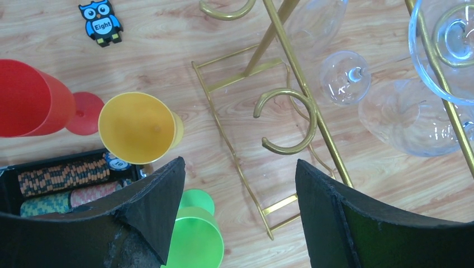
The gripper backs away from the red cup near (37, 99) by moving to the right.
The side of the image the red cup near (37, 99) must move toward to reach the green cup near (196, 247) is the right.
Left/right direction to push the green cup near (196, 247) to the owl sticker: left.
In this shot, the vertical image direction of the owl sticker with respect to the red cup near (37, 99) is up.
